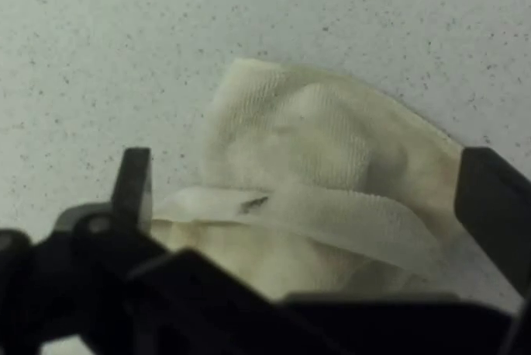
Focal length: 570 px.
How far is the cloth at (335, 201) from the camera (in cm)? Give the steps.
Physical size ≈ 13.5 cm
Opposite edges: (203, 132), (440, 257)
Apparent size = sqrt((440 - 203)^2 + (257 - 132)^2) = 268 px
Depth = focal length * physical size / apparent size = 570 * 13.5 / 268 = 28.7 cm
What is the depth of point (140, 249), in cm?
10.2
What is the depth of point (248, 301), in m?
0.084
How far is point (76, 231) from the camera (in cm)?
10.9
